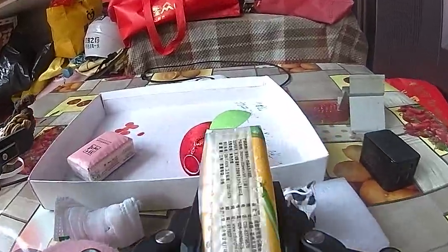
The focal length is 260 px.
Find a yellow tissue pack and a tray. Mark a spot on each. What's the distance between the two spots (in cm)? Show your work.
Yellow tissue pack: at (238, 205), depth ≈ 8.8 cm
Tray: at (276, 88), depth ≈ 38.4 cm
Offset across the image ≈ 9.7 cm
Depth offset = 38.4 - 8.8 = 29.6 cm
Straight-line distance = √(offset across the image² + depth offset²) = √(9.7² + 29.6²) = 31.1 cm
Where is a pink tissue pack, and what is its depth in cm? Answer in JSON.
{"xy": [100, 154], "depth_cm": 25.0}
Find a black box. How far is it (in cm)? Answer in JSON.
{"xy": [388, 157], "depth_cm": 21.8}
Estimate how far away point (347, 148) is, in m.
0.300
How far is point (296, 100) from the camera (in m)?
0.439
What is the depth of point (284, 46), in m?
0.700
